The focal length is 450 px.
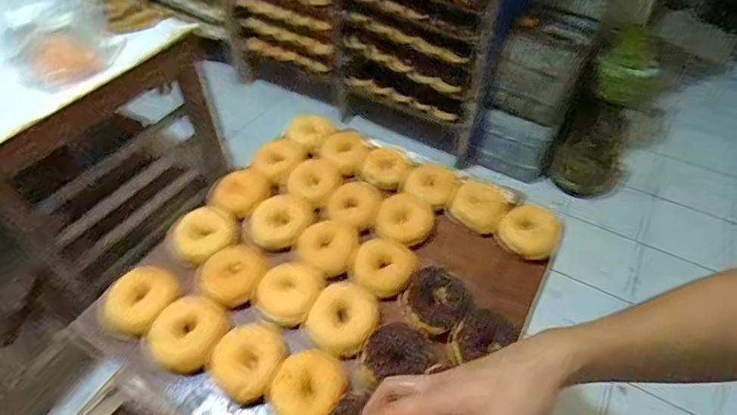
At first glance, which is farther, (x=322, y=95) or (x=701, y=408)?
(x=322, y=95)

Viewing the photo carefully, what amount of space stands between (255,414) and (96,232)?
3.697 ft

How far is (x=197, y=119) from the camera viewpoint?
4.993 feet

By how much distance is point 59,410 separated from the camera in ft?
4.36

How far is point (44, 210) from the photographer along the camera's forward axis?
1.31 meters

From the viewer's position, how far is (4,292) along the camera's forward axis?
4.133 ft

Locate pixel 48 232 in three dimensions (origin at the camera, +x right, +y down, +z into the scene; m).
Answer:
(-0.938, 0.074, 1.322)

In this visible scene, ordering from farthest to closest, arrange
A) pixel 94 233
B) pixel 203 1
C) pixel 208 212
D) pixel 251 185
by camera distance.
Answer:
pixel 203 1, pixel 94 233, pixel 251 185, pixel 208 212

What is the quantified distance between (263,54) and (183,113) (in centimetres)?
106.7

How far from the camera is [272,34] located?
2.30 m

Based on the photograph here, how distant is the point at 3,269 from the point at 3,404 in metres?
0.38

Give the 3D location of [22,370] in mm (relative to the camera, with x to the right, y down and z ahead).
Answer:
(-1001, 472, 1303)

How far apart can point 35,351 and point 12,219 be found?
0.40m

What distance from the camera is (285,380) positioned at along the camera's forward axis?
598mm

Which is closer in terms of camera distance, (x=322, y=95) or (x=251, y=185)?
(x=251, y=185)

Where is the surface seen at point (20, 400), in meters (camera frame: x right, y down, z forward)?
(-1.004, 0.555, 1.298)

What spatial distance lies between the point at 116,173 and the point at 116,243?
8.95 inches

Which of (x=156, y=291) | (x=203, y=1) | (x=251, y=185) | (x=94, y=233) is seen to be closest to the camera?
(x=156, y=291)

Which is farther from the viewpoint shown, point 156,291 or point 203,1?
point 203,1

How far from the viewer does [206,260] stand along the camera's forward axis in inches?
27.80

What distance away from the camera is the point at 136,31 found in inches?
48.55

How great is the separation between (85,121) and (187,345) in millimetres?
1008

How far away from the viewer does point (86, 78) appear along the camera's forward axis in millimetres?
1151
